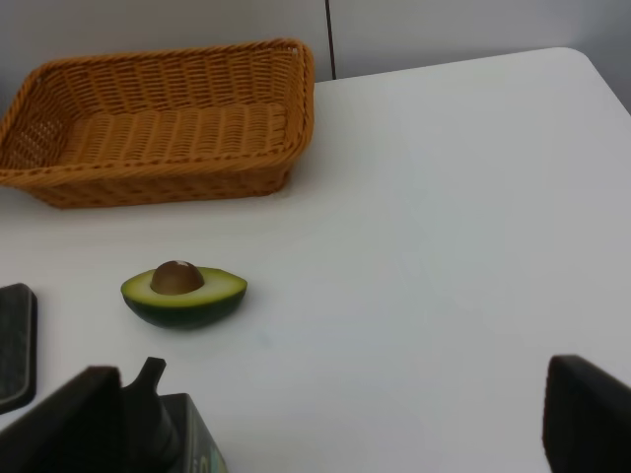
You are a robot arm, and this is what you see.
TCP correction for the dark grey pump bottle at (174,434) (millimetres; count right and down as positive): (-71, +120)
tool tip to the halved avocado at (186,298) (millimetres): 325
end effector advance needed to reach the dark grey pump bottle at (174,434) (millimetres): 130
